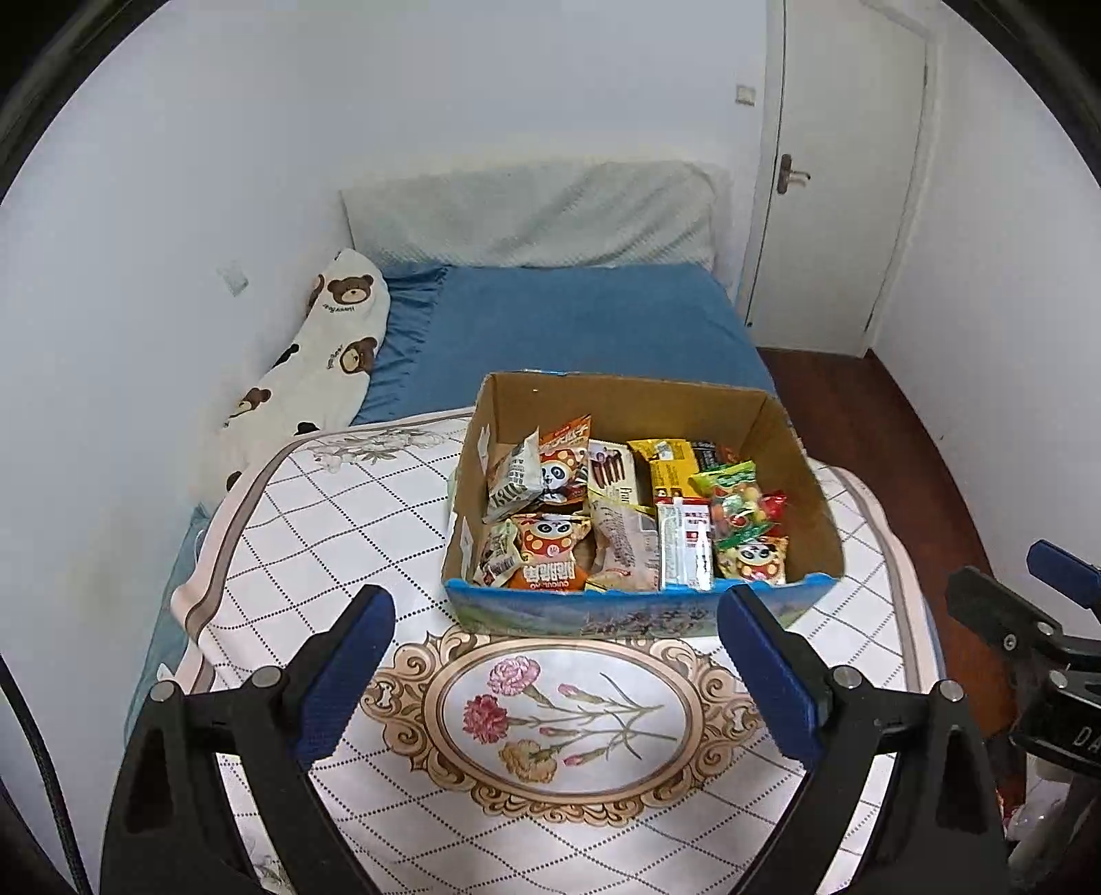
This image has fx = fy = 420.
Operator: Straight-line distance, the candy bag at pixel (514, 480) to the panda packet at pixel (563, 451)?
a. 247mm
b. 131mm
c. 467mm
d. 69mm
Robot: d
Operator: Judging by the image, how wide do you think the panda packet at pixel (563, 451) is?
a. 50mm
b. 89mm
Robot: a
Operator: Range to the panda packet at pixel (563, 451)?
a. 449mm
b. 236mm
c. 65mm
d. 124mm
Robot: a
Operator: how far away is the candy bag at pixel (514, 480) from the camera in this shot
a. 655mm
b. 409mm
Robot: b
